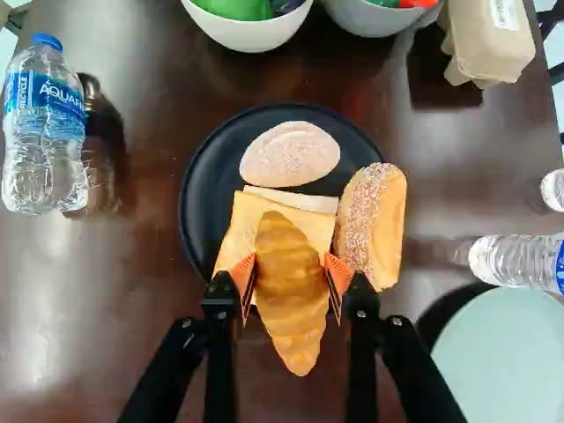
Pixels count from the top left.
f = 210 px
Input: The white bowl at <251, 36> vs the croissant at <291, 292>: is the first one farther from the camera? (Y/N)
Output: Y.
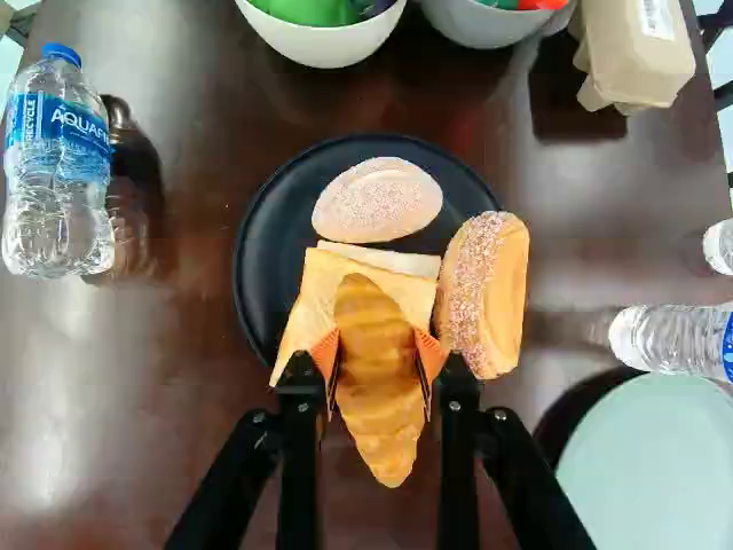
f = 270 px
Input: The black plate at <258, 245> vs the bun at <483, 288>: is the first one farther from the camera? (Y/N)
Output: Y.
